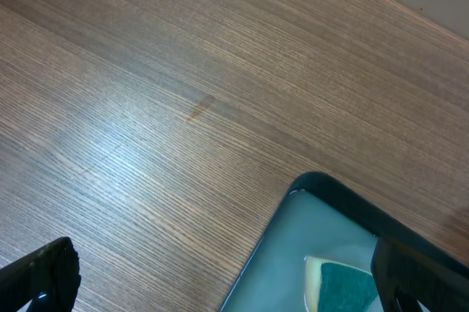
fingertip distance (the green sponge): 17.4cm
